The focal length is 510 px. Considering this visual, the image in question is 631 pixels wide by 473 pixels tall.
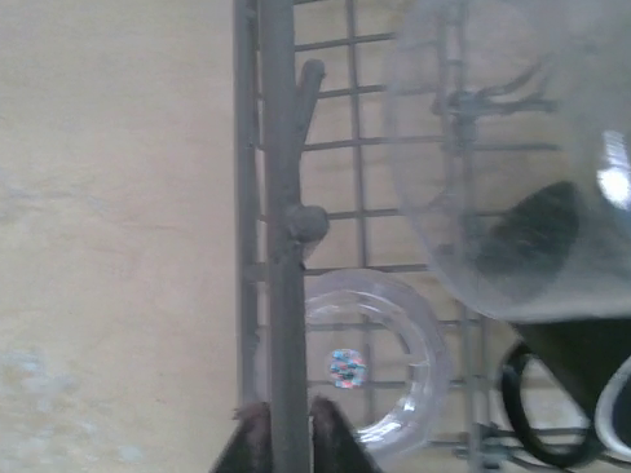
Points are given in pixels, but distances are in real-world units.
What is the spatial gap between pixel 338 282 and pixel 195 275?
0.09m

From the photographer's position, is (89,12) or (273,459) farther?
(89,12)

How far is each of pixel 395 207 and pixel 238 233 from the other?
97mm

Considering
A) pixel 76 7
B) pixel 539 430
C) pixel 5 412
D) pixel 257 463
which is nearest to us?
pixel 257 463

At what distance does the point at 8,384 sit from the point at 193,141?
180 millimetres

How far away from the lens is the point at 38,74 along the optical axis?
311 mm

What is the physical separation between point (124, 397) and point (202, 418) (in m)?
0.05

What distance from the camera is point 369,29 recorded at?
0.33 m

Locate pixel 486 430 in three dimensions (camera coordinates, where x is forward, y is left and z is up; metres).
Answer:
(0.294, -0.099, -0.113)

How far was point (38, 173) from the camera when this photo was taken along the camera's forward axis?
30.0 centimetres

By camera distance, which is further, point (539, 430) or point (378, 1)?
point (378, 1)

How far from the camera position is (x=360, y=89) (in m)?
0.32

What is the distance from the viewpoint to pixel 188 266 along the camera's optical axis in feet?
0.98

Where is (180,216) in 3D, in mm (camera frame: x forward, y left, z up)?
(303, 82, 12)

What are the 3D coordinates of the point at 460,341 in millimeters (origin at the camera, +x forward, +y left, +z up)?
(303, -86, -63)

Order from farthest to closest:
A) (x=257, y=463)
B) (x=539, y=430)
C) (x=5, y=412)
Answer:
1. (x=539, y=430)
2. (x=5, y=412)
3. (x=257, y=463)

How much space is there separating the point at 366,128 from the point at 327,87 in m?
0.04

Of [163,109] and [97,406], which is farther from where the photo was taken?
[163,109]

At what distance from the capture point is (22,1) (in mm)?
319

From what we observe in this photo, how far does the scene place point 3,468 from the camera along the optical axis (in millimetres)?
270

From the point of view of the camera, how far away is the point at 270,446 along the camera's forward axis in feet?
0.26

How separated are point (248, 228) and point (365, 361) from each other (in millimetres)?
104

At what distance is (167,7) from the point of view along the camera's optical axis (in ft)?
1.07
